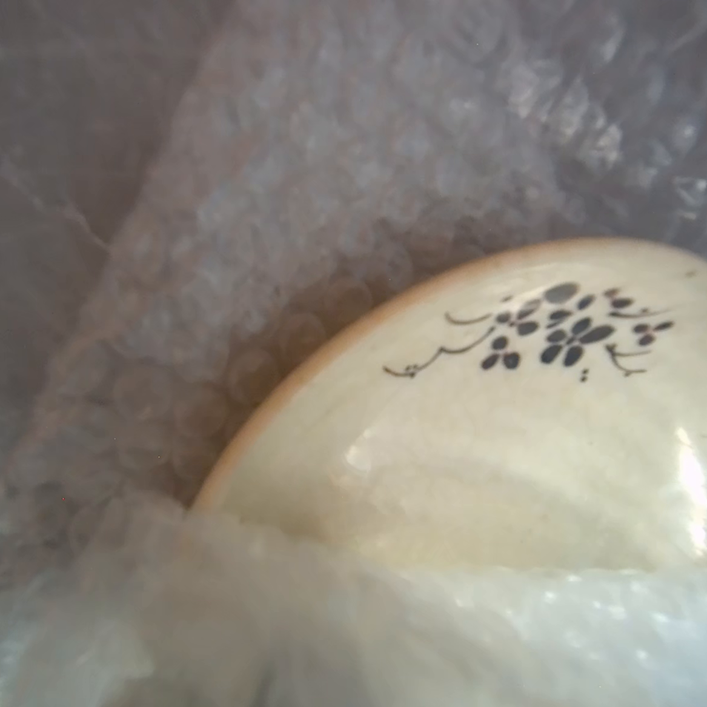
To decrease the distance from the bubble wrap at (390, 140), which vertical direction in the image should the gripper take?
Up.
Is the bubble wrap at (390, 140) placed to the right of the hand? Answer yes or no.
Yes.
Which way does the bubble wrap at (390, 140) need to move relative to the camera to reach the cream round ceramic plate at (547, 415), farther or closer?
Farther.
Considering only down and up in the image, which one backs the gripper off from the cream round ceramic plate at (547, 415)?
Down.
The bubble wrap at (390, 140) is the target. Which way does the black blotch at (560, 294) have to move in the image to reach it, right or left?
Left.
